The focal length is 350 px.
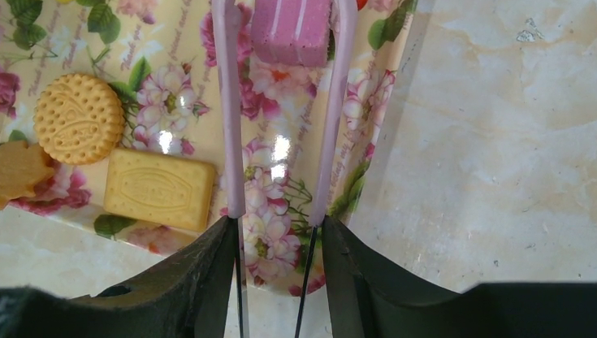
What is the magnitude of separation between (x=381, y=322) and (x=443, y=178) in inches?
5.08

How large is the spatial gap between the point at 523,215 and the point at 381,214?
6.7 centimetres

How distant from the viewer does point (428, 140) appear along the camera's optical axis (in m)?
0.175

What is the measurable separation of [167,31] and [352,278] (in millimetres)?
163

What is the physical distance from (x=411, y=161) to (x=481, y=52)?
6.3 cm

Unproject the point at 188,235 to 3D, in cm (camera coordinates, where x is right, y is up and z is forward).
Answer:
(-5.8, -3.5, 18.3)

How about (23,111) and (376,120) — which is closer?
(376,120)

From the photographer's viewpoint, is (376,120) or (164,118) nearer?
(376,120)

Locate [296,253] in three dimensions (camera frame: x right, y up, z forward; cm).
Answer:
(-0.1, -4.3, 17.9)

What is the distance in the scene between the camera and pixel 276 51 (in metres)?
0.159

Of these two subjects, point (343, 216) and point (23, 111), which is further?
point (23, 111)

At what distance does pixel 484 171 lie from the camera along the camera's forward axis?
173 mm

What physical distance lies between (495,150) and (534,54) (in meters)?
0.050

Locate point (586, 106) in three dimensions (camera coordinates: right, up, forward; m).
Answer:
(0.136, 0.029, 0.168)

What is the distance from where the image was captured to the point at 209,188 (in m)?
0.177

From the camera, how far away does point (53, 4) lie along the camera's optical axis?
193 millimetres

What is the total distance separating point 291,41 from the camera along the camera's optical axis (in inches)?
5.93

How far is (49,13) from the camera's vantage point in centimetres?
19.3

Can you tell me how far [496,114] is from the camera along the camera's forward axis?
17.2 cm

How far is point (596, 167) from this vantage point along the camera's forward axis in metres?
0.168

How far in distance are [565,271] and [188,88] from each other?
0.679 feet
